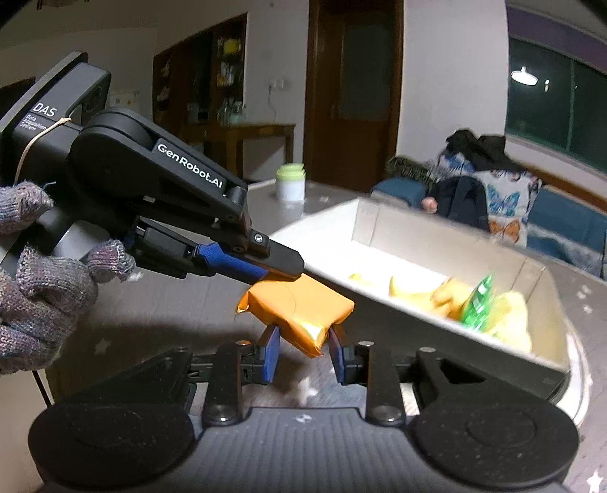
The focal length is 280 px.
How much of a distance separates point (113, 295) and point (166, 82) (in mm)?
4538

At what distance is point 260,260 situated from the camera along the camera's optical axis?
16.1 cm

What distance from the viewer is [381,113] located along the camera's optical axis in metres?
2.018

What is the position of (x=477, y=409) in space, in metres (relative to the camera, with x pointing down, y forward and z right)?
(0.034, 0.050, 0.041)

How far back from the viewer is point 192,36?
2600 millimetres

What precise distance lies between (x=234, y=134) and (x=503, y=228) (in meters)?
1.902

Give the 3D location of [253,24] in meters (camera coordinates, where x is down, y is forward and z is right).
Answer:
(-2.459, 2.093, -0.508)

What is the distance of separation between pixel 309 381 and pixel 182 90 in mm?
4399

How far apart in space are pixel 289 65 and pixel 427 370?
276.5 centimetres

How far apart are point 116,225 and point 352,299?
0.544 ft

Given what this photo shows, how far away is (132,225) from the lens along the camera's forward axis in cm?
13.4

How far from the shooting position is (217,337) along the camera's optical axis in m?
0.246

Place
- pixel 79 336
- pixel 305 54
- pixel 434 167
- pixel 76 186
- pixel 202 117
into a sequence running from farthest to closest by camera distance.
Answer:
pixel 202 117
pixel 305 54
pixel 434 167
pixel 79 336
pixel 76 186

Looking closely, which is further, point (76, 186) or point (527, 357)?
point (527, 357)

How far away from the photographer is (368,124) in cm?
211.8

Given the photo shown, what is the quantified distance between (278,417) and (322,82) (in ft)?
8.525

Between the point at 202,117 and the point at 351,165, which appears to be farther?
the point at 202,117

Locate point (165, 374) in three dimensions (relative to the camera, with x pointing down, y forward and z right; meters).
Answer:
(0.032, 0.069, -0.039)

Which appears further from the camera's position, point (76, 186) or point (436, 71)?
point (436, 71)

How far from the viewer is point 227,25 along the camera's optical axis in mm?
2290

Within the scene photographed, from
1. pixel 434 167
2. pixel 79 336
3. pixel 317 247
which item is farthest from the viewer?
pixel 434 167

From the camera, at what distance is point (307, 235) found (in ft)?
1.017

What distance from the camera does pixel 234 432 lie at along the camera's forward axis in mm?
50
